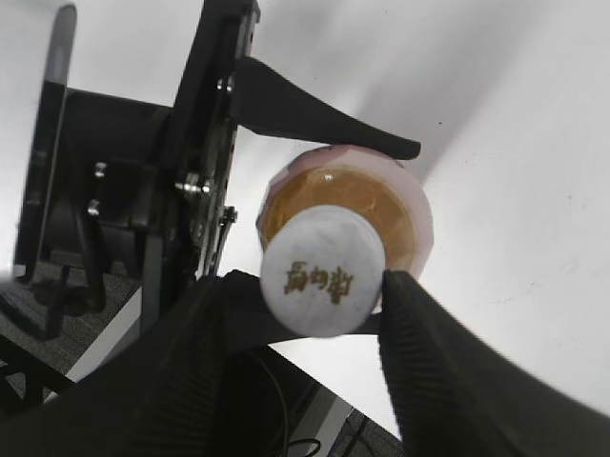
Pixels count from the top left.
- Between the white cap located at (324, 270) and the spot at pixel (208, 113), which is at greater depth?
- The spot at pixel (208, 113).
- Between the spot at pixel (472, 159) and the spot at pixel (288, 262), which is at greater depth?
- The spot at pixel (472, 159).
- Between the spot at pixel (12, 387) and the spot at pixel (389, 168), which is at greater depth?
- The spot at pixel (12, 387).
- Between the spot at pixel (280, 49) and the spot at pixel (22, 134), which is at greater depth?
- The spot at pixel (280, 49).
